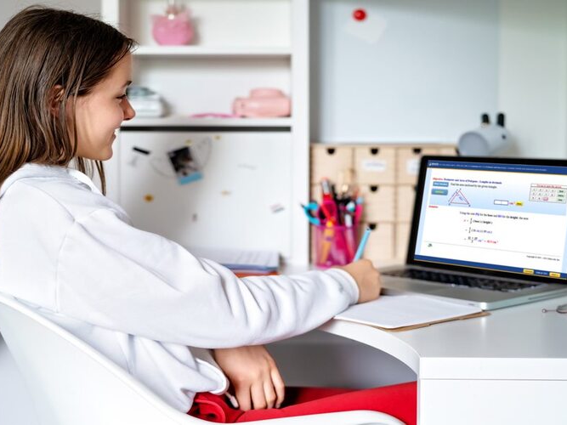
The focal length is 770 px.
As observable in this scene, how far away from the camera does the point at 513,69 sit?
2140mm

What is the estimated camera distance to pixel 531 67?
2.14m

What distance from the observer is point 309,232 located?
1.99 meters

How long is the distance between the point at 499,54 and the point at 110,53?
132 centimetres

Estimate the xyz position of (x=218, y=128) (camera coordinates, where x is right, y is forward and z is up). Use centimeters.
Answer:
(-17, 201, 22)

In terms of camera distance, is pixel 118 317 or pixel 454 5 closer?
pixel 118 317

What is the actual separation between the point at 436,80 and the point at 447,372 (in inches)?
50.3

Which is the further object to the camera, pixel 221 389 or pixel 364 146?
pixel 364 146

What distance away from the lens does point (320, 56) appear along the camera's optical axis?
2.12 meters

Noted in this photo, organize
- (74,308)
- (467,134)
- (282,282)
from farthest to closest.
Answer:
(467,134) → (282,282) → (74,308)

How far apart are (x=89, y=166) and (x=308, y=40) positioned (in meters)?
0.65

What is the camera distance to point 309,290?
1.19 m

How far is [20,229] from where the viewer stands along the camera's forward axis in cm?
99

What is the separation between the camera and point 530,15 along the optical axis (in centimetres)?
213

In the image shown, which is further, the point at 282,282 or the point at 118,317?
the point at 282,282

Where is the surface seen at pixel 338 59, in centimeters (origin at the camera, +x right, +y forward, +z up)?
(15, 212, 42)

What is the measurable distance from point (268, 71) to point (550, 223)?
3.06ft

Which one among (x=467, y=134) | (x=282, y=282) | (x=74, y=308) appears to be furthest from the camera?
(x=467, y=134)

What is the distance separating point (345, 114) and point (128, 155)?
0.61 metres

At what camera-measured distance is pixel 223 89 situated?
6.92 feet

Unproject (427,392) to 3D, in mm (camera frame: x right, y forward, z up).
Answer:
(190, 1017, -237)

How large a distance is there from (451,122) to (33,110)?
134cm

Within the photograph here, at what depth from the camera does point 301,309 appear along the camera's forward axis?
115 centimetres
